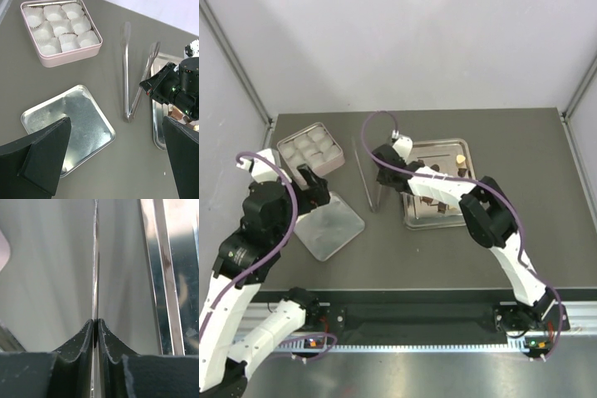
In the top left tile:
* **the tray near [158, 136] or the steel lid near [84, 127] closer to end-of-arm tool:** the steel lid
